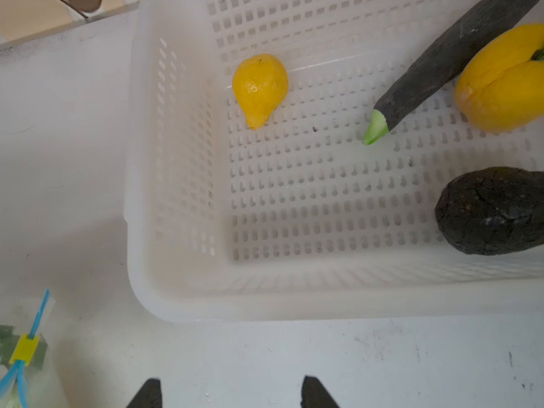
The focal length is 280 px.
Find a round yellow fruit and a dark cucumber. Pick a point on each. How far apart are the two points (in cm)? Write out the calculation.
Round yellow fruit: at (523, 72), depth ≈ 18.4 cm
Dark cucumber: at (501, 10), depth ≈ 21.5 cm
Gap in the image plane ≈ 6.4 cm
Depth gap = 21.5 - 18.4 = 3.1 cm
Distance = √(gap in the image plane² + depth gap²) = √(6.4² + 3.1²) = 7.1 cm
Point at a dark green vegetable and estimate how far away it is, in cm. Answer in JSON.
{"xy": [504, 208], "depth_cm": 17.0}
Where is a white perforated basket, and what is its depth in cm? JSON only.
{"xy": [280, 220], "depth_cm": 26.5}
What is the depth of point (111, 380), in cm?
27.2
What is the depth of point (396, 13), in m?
0.246
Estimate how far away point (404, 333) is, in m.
0.223
